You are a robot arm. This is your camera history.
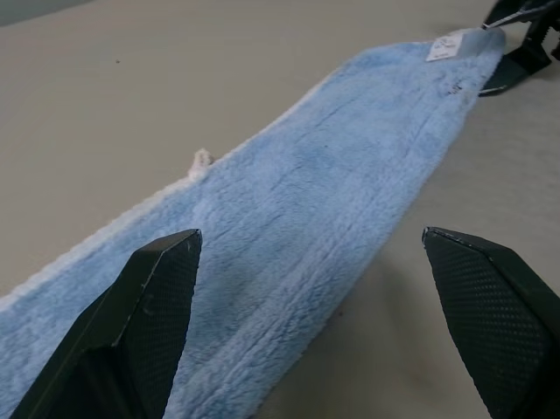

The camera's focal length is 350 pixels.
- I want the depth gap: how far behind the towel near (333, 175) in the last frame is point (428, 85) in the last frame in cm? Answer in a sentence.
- Along the optical axis, point (428, 85) in the last frame is offset behind the towel near (333, 175) in the last frame by 4.8 centimeters.
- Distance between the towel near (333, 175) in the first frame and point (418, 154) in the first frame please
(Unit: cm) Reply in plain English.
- Straight-line distance, the towel near (333, 175) in the first frame to point (418, 154) in the first frame: 5.3 centimeters.
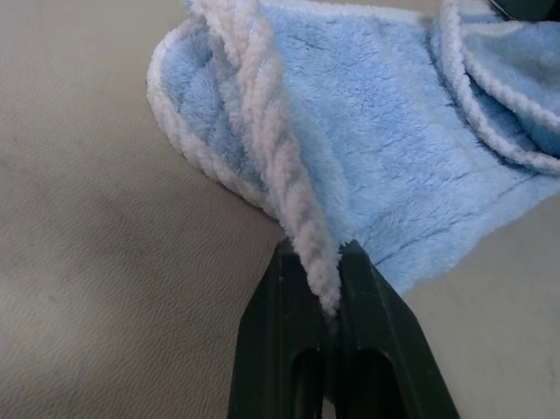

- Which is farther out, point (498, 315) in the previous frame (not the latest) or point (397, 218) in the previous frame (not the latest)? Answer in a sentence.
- Between point (498, 315) in the previous frame (not the latest) and point (397, 218) in the previous frame (not the latest), the one lying at greater depth is point (397, 218) in the previous frame (not the latest).
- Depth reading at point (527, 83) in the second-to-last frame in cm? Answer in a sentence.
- Seen from the camera, point (527, 83) in the second-to-last frame lies at a depth of 26.5 centimeters.
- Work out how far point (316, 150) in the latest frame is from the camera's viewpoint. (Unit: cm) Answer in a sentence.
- The distance from the camera to point (316, 150) in the latest frame is 9.9 centimeters.
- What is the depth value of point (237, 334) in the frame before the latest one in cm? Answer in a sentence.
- The z-distance from the camera to point (237, 334) in the frame before the latest one is 12.9 centimeters.
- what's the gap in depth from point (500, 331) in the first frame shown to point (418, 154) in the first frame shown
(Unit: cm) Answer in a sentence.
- The depth gap between point (500, 331) in the first frame shown and the farther point (418, 154) in the first frame shown is 12.9 centimeters.
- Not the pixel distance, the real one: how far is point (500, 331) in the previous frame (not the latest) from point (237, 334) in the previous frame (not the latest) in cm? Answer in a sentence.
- Point (500, 331) in the previous frame (not the latest) and point (237, 334) in the previous frame (not the latest) are 8.7 centimeters apart.
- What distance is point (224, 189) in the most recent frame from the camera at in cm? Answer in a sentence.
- Point (224, 189) in the most recent frame appears at a camera distance of 10.7 centimeters.
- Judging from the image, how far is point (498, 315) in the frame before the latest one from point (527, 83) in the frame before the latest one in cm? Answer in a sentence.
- Between point (498, 315) in the frame before the latest one and point (527, 83) in the frame before the latest one, the distance is 27.3 centimeters.
